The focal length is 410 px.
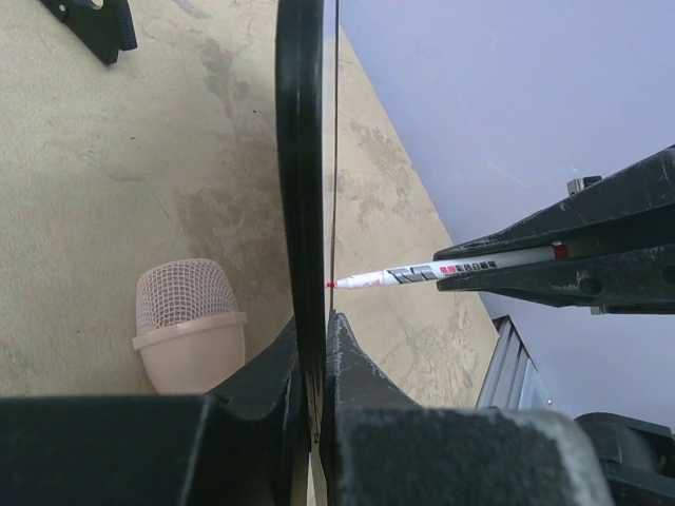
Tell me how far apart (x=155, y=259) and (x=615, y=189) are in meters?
0.223

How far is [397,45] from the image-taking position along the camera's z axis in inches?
22.19

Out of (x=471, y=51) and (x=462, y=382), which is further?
(x=471, y=51)

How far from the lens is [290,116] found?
0.210 feet

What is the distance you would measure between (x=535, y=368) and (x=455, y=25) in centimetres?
50.0

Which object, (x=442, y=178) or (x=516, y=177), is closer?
(x=516, y=177)

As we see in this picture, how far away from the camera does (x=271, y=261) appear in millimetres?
283

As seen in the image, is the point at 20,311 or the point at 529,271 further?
the point at 529,271

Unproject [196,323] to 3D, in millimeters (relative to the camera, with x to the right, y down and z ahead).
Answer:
(-61, 28, 169)

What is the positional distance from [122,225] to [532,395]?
56.0 cm

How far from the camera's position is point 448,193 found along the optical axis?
0.594 metres

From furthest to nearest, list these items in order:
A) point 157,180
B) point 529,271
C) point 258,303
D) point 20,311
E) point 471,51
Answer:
point 471,51
point 258,303
point 157,180
point 529,271
point 20,311

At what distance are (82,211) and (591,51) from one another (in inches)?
21.17

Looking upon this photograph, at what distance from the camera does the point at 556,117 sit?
1.657 ft

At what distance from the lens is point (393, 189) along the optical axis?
48.2 centimetres

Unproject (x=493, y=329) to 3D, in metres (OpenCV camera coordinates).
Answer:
(0.208, 0.102, 0.572)

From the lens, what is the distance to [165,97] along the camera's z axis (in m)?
0.263

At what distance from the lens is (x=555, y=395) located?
0.623 m

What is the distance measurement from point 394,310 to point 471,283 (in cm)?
16.4

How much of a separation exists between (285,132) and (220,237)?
203 millimetres

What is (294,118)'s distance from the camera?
2.52 inches

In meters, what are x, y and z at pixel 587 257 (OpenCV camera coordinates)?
(0.113, 0.001, 0.189)

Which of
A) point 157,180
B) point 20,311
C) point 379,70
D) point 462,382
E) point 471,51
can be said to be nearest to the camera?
point 20,311
